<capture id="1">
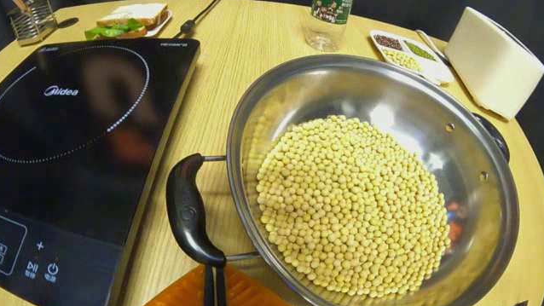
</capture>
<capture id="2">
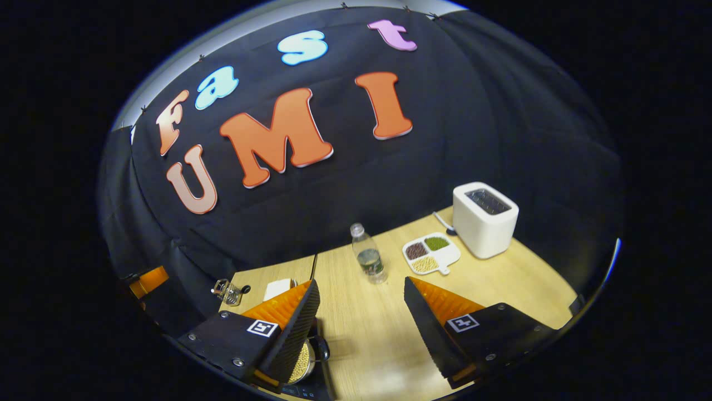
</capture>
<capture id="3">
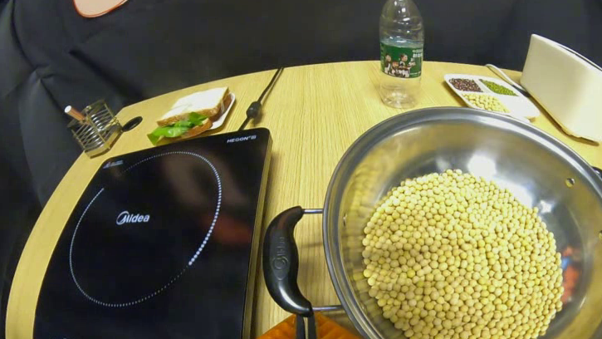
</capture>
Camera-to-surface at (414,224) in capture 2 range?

0.684 metres

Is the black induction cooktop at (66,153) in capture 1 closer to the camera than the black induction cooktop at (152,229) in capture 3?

yes

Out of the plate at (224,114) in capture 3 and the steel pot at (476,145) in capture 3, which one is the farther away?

the plate

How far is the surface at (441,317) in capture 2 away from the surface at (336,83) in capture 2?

0.625 metres

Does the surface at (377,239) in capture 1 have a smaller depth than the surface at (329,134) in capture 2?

yes

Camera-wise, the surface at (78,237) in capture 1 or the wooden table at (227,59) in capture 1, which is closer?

the surface at (78,237) in capture 1

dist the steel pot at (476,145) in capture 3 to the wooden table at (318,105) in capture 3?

0.251 metres

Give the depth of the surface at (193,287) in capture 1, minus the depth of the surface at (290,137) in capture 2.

-0.382 metres

